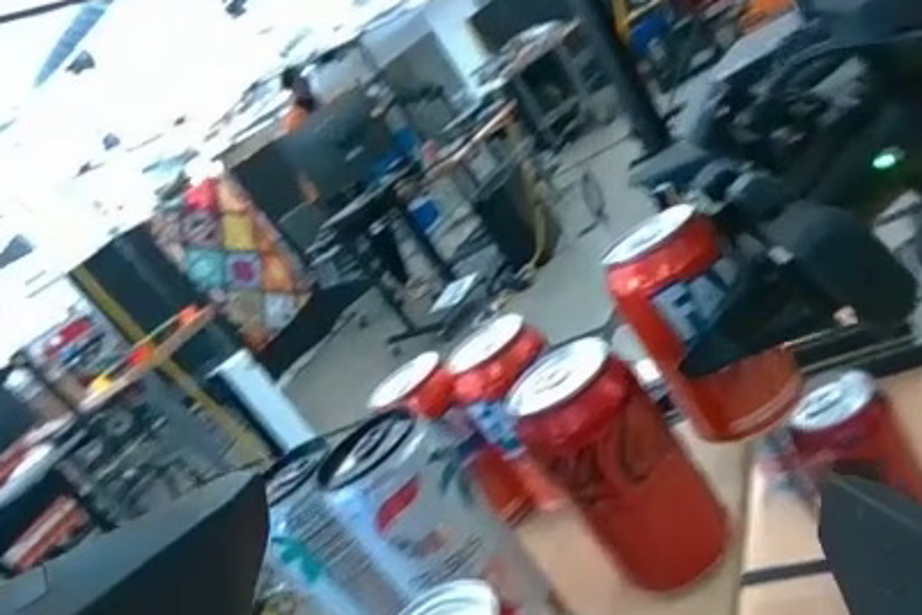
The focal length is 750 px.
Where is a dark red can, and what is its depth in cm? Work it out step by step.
Position in the image: (847, 434)
Opposite edges: (815, 474), (901, 430)
Apparent span = √((901 - 815)² + (474 - 430)²) = 97 px
Actual span ≈ 5.5 cm
Depth = focal length · actual span / apparent span = 750 · 5.5 / 97 = 42.5 cm
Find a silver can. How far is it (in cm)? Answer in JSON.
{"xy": [322, 561], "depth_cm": 34.4}
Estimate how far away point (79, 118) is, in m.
4.857
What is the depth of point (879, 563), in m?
0.093
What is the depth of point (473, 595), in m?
0.247
